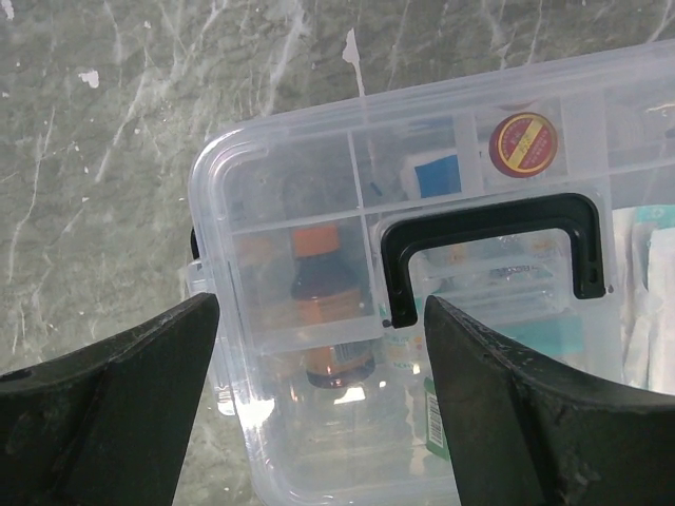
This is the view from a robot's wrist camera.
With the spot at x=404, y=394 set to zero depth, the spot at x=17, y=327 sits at 13.9 cm.
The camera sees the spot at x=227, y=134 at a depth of 15.0 cm.
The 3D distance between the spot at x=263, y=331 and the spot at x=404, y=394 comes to 6.3 cm.
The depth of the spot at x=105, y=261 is 29.7 cm.
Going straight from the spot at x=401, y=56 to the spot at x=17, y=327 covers 34.0 cm.
